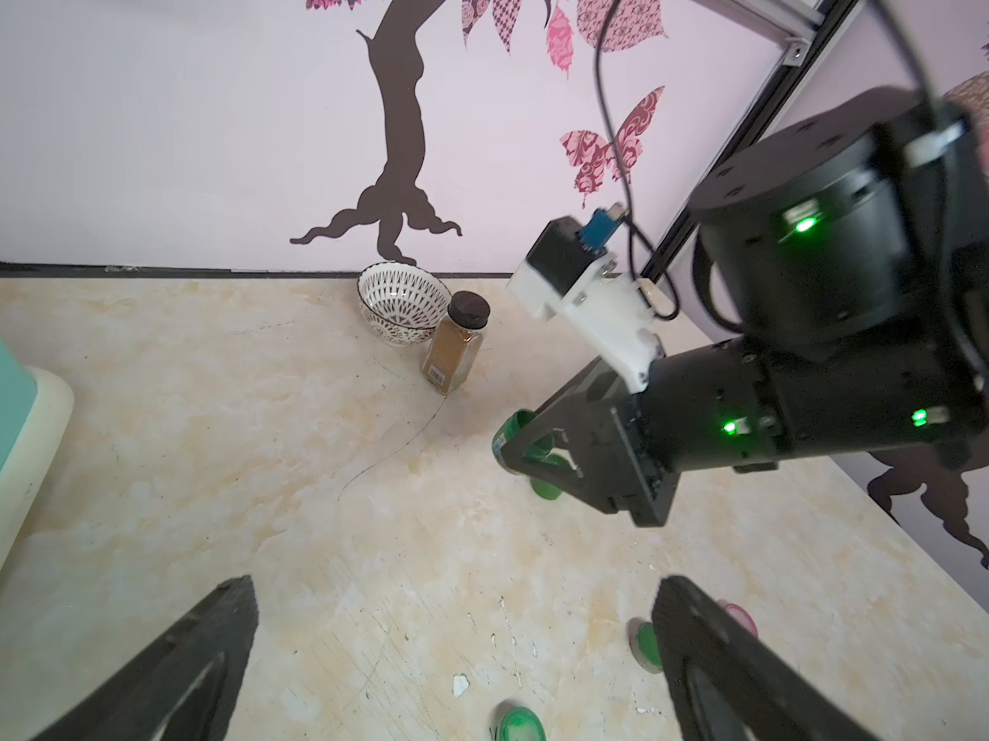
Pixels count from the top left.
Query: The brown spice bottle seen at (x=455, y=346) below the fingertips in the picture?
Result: no
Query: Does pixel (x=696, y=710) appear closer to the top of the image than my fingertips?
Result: no
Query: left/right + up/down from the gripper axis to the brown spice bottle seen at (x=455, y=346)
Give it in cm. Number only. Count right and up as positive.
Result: (0.6, -9.4)
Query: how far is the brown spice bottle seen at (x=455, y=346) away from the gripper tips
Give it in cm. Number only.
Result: 34.5
